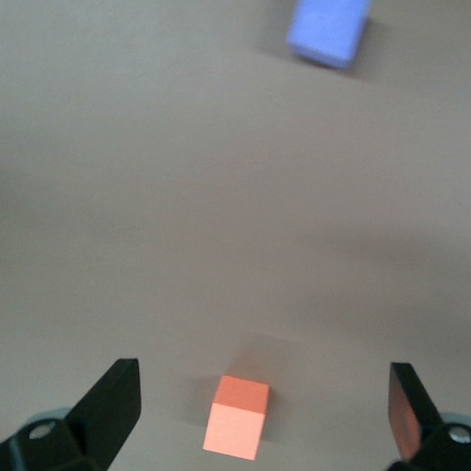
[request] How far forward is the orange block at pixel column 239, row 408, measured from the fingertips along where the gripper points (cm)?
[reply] Something like 29.9 centimetres.
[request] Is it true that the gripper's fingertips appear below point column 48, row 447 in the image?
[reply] No.
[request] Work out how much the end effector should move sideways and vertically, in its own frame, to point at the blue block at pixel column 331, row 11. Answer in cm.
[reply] To center the blue block at pixel column 331, row 11 on the tool axis, the gripper moves 4.5 centimetres to the right and 22.0 centimetres up.
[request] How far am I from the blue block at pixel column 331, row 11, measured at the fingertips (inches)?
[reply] Approximately 13.3 inches.
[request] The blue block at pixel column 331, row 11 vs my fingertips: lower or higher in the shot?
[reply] The blue block at pixel column 331, row 11 is higher in the shot.
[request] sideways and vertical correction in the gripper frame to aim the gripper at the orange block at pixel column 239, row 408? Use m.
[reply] The alignment correction needed for the orange block at pixel column 239, row 408 in the gripper's own frame is 0.052 metres to the left and 0.197 metres down.
